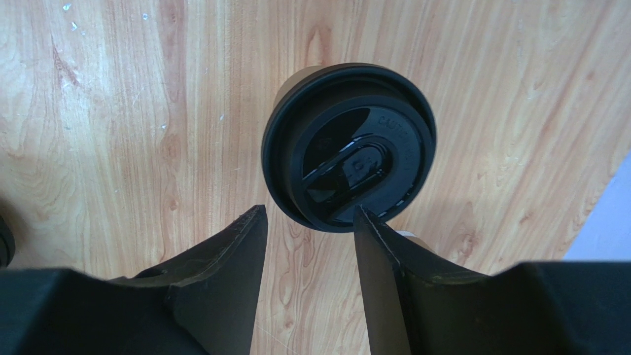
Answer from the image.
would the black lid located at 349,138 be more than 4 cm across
Yes
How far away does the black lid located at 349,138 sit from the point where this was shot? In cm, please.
14.1 cm
